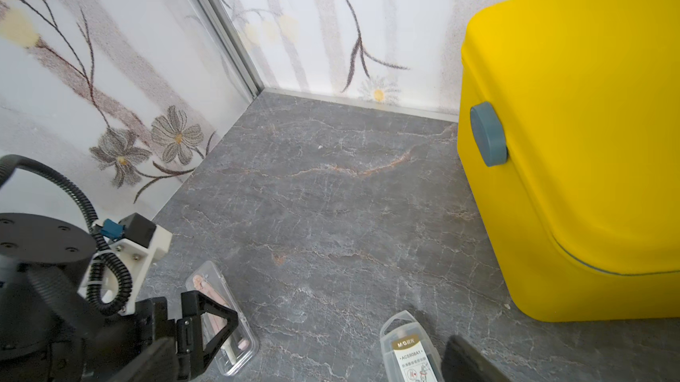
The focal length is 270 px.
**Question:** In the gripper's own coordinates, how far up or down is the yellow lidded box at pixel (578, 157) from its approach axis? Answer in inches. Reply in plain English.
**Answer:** The gripper's vertical error to the yellow lidded box at pixel (578, 157), expressed in its own frame, is 1.7 in up.

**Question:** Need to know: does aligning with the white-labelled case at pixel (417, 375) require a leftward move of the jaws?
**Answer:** no

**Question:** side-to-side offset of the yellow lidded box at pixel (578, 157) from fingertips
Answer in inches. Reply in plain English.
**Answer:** I need to move sideways to line up with the yellow lidded box at pixel (578, 157), and the move is 5.7 in right.

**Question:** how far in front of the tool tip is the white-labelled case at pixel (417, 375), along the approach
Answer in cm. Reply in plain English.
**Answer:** The remaining forward travel before the fingers are even with the white-labelled case at pixel (417, 375) is 7.9 cm.

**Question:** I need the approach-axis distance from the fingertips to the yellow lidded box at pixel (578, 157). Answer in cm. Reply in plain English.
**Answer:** Ignoring sideways offset, the yellow lidded box at pixel (578, 157) is ahead of the fingertips along the approach axis by 7.7 cm.

